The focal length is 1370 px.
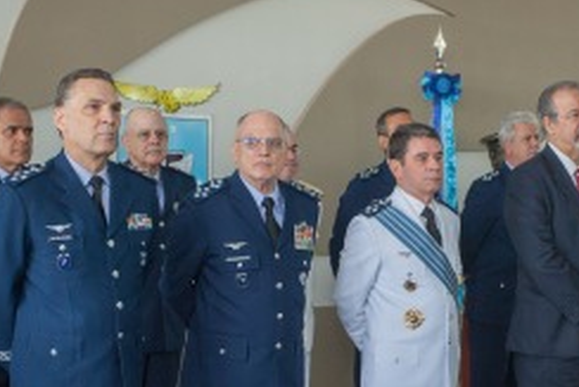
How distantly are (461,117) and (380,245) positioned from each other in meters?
3.88

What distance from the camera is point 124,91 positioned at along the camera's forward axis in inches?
262

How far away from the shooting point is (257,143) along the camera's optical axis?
12.9ft

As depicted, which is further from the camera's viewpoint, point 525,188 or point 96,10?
point 96,10

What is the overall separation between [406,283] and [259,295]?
524 millimetres

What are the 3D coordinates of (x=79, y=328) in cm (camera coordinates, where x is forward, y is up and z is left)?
(350, -34, 53)

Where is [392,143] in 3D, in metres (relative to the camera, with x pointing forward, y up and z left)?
(4.30, 0.16, -0.32)

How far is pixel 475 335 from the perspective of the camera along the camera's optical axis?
6.35 m

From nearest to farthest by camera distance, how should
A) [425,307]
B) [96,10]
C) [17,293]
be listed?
[17,293] → [425,307] → [96,10]

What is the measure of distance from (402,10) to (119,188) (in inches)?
172

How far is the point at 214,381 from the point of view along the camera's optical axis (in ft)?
12.8

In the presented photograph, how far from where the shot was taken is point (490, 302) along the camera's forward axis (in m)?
6.22

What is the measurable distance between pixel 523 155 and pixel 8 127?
2336 millimetres

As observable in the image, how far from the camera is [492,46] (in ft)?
26.7

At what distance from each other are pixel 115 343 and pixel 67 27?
129 inches

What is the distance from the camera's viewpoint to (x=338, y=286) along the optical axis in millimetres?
4311

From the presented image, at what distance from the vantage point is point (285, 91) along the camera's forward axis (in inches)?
287

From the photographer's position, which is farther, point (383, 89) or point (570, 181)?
point (383, 89)

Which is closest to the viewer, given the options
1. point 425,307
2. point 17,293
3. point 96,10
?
point 17,293

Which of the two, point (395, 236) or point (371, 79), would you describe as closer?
point (395, 236)

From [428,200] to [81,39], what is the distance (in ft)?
9.18

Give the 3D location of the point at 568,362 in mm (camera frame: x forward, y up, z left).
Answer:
(4433, -553, -917)

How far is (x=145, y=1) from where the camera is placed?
6802 mm
